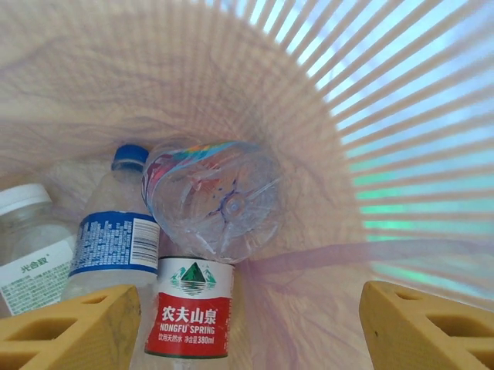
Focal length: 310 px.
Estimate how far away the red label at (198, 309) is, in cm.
22.2
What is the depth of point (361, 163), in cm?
10.5
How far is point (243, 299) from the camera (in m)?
0.249
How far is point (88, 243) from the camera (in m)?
0.198
